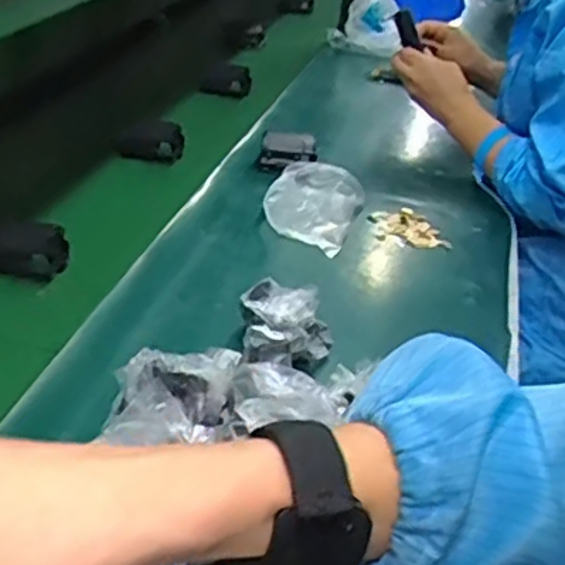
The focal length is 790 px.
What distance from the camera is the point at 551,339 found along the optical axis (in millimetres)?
1030

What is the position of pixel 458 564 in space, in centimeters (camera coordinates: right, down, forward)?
(6.4, 10.3, 28.7)

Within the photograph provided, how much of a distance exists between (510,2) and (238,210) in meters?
1.48

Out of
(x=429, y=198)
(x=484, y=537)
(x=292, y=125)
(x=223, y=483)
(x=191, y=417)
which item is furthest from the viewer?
(x=292, y=125)

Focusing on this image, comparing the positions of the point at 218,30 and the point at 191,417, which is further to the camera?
the point at 218,30

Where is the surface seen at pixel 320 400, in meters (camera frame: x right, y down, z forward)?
(0.025, 0.078, 0.525)

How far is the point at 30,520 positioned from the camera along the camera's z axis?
0.24 meters

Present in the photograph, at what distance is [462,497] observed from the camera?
27.4cm

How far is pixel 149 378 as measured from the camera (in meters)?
0.51

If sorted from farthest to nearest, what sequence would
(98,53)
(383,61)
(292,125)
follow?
(98,53), (383,61), (292,125)

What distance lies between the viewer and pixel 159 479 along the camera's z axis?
257 millimetres

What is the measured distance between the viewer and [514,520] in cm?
27.7

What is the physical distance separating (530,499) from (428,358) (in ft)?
0.22

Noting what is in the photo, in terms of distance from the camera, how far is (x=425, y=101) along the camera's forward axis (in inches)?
42.73

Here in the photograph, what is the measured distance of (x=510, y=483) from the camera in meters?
0.28

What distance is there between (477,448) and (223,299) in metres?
0.47

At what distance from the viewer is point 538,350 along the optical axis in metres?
1.03

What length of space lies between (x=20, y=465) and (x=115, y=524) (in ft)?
0.13

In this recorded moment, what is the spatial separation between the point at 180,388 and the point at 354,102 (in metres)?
0.92

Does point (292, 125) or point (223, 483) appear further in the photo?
point (292, 125)

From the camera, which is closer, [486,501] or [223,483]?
[223,483]

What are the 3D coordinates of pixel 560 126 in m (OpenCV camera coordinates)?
(0.310, -0.174, 0.895)

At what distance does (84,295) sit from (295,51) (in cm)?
92.5
